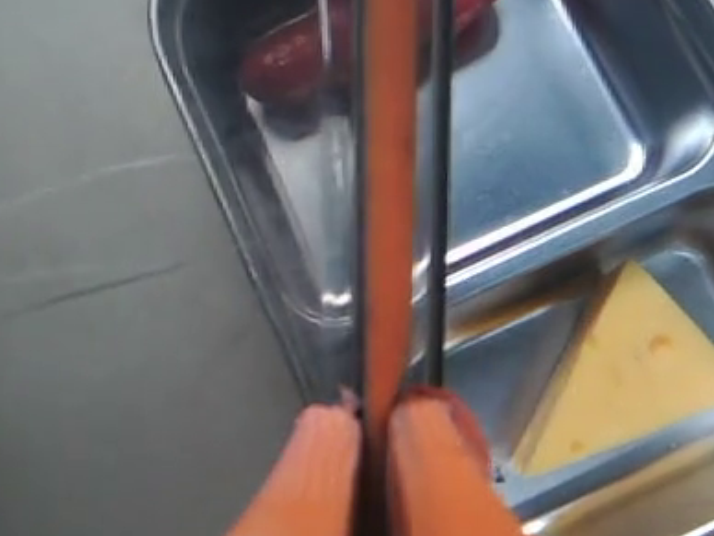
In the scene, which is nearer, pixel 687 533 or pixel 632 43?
pixel 687 533

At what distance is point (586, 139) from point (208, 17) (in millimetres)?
131

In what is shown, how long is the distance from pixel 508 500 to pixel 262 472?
0.259 feet

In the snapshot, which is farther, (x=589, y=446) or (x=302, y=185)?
(x=302, y=185)

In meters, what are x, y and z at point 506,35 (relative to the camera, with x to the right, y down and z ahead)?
(0.052, -0.081, 0.311)

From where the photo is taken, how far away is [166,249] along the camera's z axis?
30.9 centimetres

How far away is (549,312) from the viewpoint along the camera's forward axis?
295mm

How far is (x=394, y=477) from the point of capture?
0.10 m

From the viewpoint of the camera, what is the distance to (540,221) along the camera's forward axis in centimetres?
30.1

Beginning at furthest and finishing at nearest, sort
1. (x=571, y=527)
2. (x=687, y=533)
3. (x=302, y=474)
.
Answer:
(x=571, y=527)
(x=687, y=533)
(x=302, y=474)

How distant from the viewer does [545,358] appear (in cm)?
29.5

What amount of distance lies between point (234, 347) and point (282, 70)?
0.305 ft

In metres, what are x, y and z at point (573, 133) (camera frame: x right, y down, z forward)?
(0.074, -0.046, 0.306)

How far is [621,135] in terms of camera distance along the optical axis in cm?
30.4

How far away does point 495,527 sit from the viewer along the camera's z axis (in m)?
0.09

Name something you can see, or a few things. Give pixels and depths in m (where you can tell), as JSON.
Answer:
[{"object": "red sausage", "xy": [287, 50], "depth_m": 0.299}, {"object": "lid", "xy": [389, 98]}, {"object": "yellow cheese", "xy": [633, 361], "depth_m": 0.272}]

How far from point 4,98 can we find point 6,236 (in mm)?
49

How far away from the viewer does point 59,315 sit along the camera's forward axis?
1.008 ft
